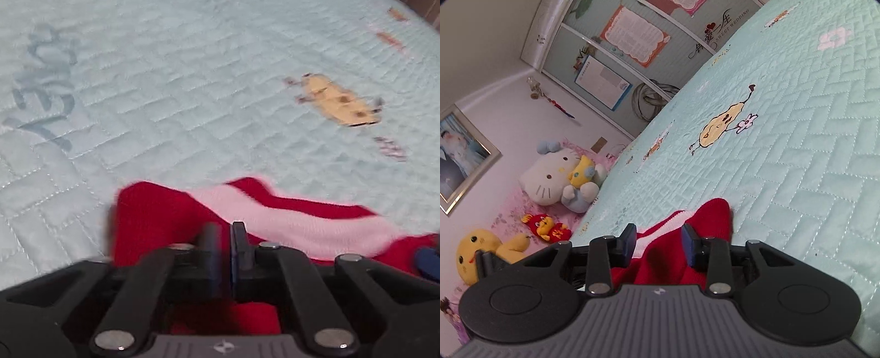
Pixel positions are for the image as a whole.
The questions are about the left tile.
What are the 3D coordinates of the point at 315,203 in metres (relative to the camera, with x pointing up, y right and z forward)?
(-0.015, 0.058, 0.223)

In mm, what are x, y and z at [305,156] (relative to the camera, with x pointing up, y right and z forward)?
(15, 63, 270)

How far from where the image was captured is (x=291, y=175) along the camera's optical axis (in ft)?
0.81

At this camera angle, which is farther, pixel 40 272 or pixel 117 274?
pixel 40 272

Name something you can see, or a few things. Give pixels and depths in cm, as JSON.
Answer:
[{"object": "red knitted garment", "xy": [175, 218], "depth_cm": 15.7}, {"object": "mint quilted bedspread", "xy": [80, 60], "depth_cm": 23.6}]

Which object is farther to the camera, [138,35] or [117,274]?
[138,35]

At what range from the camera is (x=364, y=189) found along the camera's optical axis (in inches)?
10.79

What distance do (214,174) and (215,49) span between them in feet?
0.51

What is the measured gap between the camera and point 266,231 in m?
0.19

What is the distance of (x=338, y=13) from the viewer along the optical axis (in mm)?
602

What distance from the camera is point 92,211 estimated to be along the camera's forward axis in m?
0.17

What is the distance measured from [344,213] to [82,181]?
0.16 meters

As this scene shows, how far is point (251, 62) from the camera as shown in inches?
13.12

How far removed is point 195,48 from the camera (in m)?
0.31

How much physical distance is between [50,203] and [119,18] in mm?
198

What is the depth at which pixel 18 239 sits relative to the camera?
14.3 cm

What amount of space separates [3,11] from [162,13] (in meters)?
0.15

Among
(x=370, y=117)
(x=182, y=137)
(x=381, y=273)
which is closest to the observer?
(x=381, y=273)
